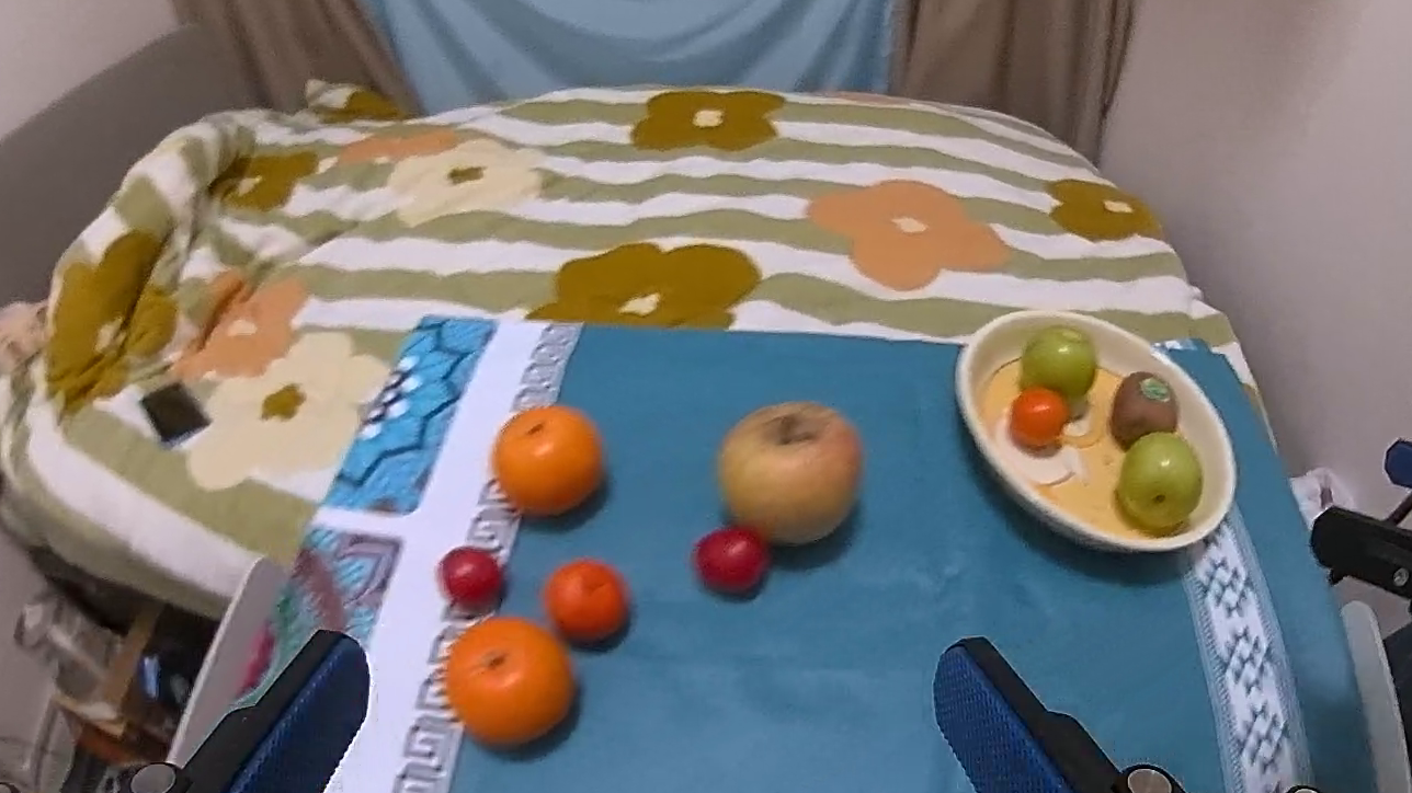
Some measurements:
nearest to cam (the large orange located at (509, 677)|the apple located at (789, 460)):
large orange
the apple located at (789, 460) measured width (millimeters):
68
